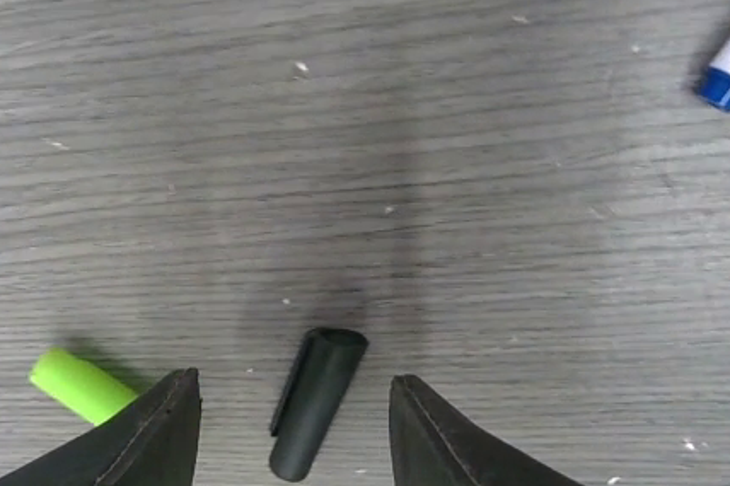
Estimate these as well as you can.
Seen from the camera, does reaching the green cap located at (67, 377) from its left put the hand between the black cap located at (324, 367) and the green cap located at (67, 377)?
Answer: No.
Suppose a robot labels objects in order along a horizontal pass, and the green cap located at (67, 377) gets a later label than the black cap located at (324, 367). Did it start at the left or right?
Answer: Right.
